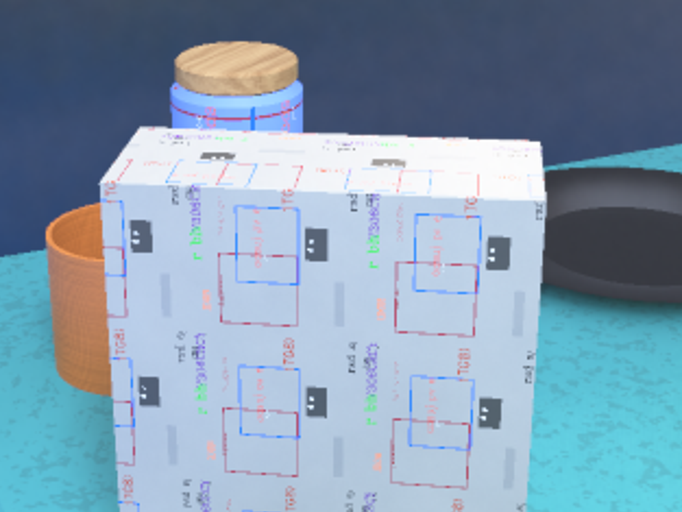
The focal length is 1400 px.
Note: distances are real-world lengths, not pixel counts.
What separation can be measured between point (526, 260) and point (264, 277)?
98 mm

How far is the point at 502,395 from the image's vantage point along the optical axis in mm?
542

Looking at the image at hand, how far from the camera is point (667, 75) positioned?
1.530 metres

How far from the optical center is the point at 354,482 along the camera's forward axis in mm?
565

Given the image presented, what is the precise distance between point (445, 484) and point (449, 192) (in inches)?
4.84

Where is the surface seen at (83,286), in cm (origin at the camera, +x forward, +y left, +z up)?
(75.3, 13.9, -1.7)

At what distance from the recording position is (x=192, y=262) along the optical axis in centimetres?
53.3

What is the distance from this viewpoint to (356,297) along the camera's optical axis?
0.532m

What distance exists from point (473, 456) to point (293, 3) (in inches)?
32.38

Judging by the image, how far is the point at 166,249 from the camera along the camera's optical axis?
0.532 m

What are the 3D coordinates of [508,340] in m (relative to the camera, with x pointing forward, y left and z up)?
(0.533, -0.063, -0.032)

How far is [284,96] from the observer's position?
2.775 ft

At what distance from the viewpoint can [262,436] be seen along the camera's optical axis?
561mm
